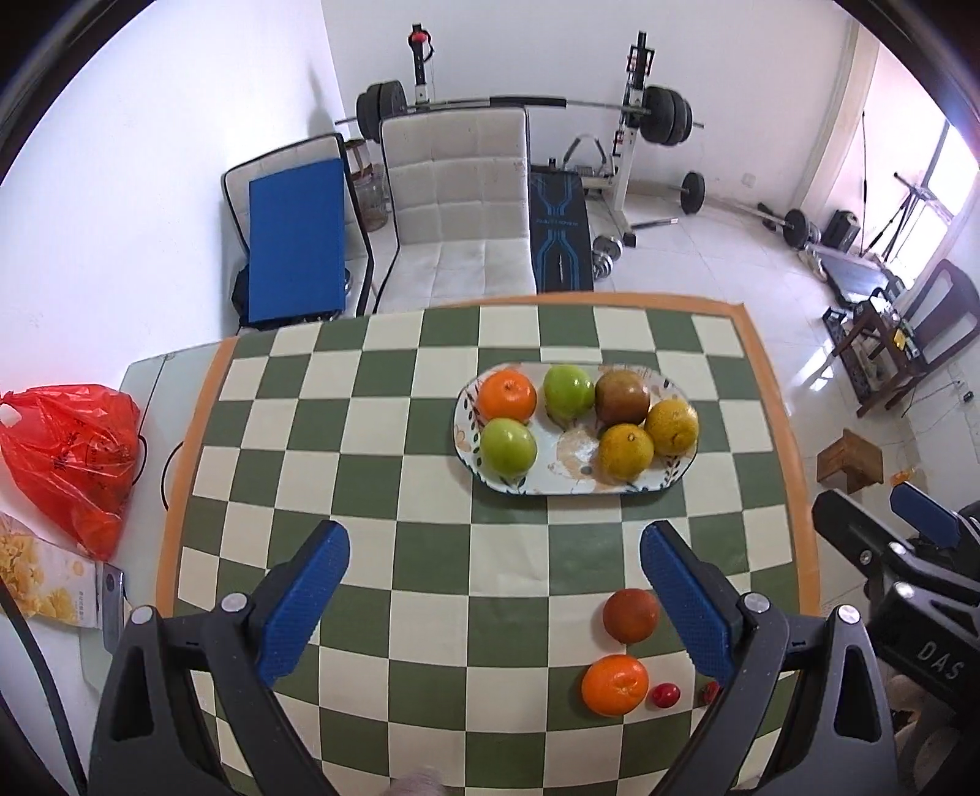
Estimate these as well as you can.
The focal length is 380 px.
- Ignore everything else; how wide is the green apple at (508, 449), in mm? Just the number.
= 53
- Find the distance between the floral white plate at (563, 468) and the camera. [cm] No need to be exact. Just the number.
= 39
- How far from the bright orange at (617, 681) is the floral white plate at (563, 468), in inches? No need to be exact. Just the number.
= 9
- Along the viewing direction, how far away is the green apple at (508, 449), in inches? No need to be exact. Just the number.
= 14
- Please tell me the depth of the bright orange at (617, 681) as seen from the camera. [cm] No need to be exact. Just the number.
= 26
